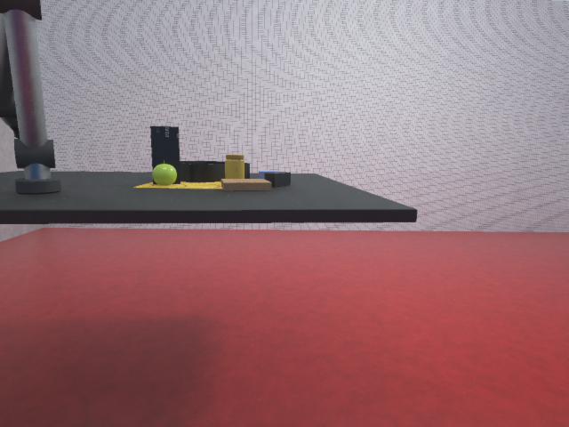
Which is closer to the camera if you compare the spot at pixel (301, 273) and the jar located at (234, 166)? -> jar located at (234, 166)
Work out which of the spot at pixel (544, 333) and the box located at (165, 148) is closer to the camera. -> box located at (165, 148)
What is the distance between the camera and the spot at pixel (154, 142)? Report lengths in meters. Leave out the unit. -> 1.13
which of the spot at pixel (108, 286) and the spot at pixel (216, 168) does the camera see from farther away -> spot at pixel (108, 286)
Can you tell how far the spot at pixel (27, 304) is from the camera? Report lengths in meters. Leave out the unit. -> 2.08
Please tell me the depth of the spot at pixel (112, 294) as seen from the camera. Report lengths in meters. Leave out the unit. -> 2.25
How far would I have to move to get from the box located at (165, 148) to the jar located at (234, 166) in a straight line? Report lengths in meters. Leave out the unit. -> 0.22
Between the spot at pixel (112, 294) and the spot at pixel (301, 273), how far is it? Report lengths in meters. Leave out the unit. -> 1.27
